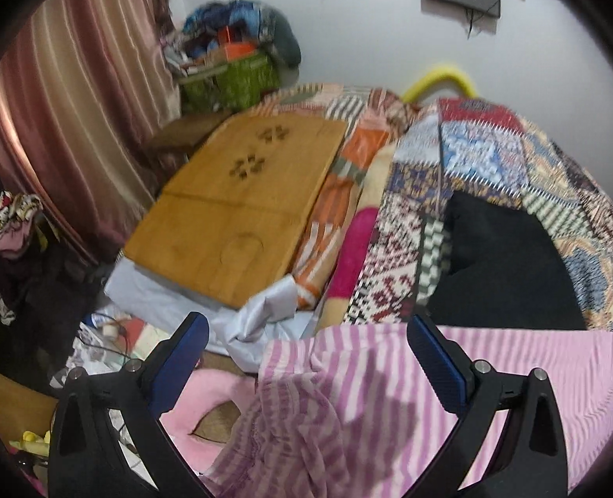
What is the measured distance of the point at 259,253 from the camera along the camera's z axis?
33.8 centimetres

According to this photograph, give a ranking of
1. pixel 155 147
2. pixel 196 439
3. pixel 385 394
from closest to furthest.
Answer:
pixel 385 394
pixel 196 439
pixel 155 147

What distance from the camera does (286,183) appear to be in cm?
41.4

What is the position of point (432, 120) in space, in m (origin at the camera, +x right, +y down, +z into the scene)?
(0.317, -0.323, 0.484)

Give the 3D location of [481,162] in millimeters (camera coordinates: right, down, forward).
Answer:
(338, -168, 355)

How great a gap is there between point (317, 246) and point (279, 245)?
69mm

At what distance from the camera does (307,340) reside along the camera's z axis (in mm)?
198

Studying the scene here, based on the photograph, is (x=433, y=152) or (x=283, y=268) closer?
(x=283, y=268)

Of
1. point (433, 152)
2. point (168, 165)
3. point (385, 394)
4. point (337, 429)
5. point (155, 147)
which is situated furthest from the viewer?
point (168, 165)

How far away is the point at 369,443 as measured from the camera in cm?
11.3

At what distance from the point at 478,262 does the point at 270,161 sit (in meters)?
0.402

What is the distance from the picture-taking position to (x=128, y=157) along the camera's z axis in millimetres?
890

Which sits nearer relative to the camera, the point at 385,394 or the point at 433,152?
the point at 385,394

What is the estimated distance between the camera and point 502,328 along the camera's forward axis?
0.152 metres

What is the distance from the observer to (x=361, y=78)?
3.621ft

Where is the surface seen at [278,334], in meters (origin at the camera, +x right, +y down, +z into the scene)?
(-0.035, 0.106, 0.287)

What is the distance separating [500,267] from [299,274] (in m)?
0.274

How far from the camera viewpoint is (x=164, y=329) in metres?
0.359

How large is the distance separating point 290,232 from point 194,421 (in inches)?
13.08

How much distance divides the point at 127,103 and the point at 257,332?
128.5cm

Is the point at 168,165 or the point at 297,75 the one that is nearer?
the point at 168,165

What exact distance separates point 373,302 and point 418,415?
5.11 inches

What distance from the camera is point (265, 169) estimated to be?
44.1 centimetres
